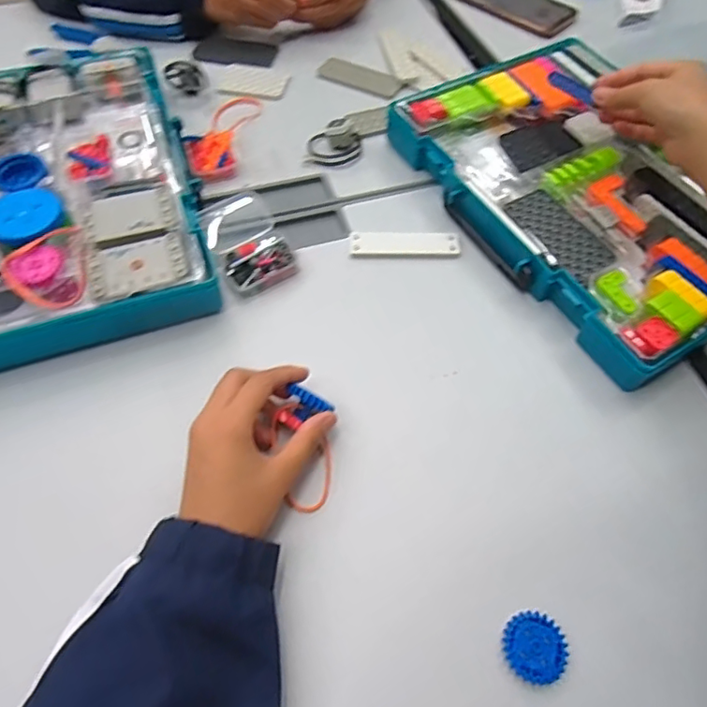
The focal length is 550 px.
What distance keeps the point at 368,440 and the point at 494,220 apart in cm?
22.4

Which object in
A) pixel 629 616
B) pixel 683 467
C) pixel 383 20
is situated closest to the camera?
pixel 629 616

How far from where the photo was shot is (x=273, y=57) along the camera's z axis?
68.1 cm

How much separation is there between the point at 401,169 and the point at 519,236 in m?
0.16

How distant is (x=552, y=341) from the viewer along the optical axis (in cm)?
46.2

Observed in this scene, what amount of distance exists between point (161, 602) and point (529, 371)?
1.009ft

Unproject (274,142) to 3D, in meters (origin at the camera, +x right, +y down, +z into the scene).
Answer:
(-0.084, -0.224, 0.588)

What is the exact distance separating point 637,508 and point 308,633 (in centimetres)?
24.0

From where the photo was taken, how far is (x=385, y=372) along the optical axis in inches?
17.79

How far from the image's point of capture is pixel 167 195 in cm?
48.8

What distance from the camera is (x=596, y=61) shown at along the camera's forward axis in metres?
0.60

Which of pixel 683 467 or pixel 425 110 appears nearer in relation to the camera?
pixel 683 467

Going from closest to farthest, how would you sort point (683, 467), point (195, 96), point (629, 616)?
1. point (629, 616)
2. point (683, 467)
3. point (195, 96)

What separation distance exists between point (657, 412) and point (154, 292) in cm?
40.3

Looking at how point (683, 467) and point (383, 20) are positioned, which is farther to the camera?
point (383, 20)

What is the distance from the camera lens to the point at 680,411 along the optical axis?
1.417 feet

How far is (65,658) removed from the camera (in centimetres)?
31.3

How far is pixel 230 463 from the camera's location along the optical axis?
1.127 feet

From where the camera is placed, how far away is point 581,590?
0.37m

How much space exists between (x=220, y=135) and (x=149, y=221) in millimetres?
156

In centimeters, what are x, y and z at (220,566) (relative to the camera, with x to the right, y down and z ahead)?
(-7.7, 12.3, 32.2)

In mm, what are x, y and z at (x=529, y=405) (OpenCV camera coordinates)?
(136, 41, 428)

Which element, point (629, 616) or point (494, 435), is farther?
point (494, 435)
